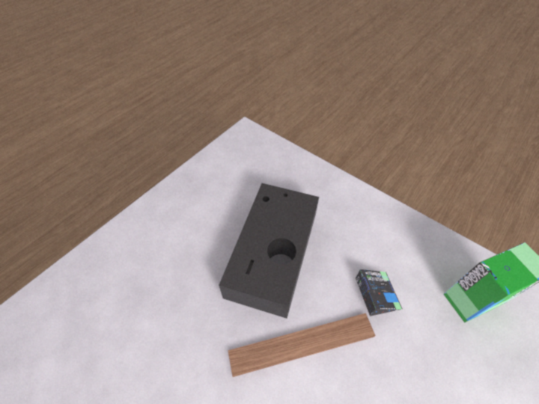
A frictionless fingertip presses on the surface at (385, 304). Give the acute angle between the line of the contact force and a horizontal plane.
57 deg
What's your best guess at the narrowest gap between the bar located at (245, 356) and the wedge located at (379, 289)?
0.6 centimetres
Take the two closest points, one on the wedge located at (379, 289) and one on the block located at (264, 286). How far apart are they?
8.8 centimetres
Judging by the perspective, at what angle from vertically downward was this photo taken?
36 deg
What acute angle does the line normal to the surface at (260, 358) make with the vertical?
0 deg
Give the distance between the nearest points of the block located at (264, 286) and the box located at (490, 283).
22.3 centimetres
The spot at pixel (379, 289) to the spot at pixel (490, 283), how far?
14.4 centimetres
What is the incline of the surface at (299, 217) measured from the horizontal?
0 deg
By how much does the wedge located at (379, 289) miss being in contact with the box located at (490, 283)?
7.2 centimetres
